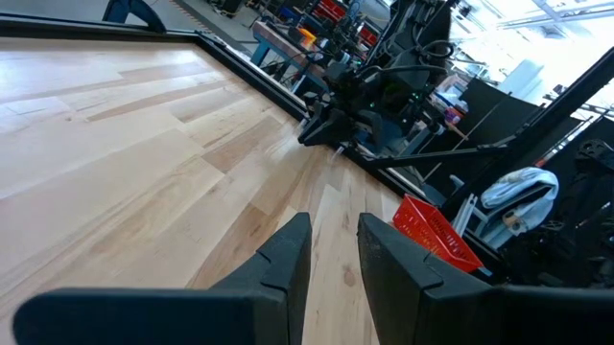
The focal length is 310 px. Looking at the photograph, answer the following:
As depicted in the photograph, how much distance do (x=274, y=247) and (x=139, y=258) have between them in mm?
206

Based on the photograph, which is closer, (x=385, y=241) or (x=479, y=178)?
(x=385, y=241)

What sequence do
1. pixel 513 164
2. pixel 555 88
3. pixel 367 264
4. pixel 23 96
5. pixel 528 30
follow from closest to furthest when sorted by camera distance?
pixel 367 264
pixel 23 96
pixel 513 164
pixel 555 88
pixel 528 30

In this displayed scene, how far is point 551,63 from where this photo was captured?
4114 mm

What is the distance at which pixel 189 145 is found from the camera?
39.0cm

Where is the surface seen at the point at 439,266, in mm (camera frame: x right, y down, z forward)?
(28, 20, 67)

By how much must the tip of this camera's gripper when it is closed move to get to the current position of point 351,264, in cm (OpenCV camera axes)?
(4.6, 9.7, 29.8)

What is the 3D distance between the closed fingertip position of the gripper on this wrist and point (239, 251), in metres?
0.217

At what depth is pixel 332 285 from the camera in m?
0.350

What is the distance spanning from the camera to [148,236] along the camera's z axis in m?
0.256

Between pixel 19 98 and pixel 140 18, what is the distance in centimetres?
34.6

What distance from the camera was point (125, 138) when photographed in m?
0.327

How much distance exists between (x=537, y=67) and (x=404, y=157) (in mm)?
4659

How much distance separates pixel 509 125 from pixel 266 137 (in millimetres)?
3519

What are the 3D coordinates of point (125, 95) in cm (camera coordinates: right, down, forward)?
(-23.0, -10.0, 38.6)

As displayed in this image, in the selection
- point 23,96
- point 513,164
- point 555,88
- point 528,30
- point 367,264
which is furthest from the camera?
point 528,30

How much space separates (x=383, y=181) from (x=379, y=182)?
0.013 meters

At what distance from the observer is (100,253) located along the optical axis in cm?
22.1

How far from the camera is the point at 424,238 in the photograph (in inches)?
21.19

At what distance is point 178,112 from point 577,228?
883 mm

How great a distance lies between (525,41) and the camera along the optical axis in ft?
14.417

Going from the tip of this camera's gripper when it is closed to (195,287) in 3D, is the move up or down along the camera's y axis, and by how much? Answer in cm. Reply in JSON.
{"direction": "down", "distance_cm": 7.1}

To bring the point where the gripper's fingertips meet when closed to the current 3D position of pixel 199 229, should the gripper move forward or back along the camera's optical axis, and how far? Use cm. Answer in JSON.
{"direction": "forward", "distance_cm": 18.6}

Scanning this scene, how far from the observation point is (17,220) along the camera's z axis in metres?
0.205

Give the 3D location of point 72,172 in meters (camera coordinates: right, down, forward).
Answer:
(-0.199, -0.003, 0.258)

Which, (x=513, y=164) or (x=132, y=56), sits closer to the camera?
(x=132, y=56)

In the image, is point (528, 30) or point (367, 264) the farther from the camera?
point (528, 30)
